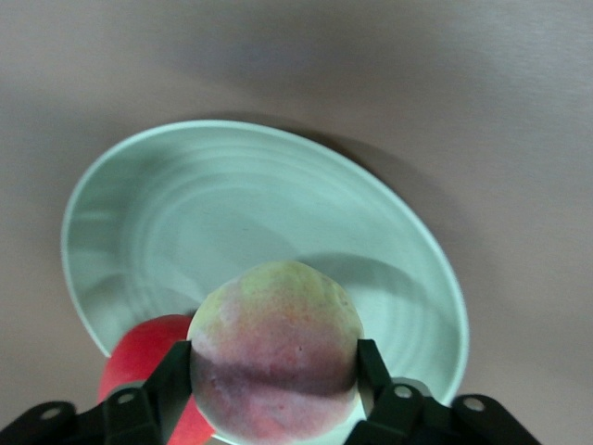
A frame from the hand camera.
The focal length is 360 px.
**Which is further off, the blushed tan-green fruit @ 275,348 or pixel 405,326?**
The farther one is pixel 405,326.

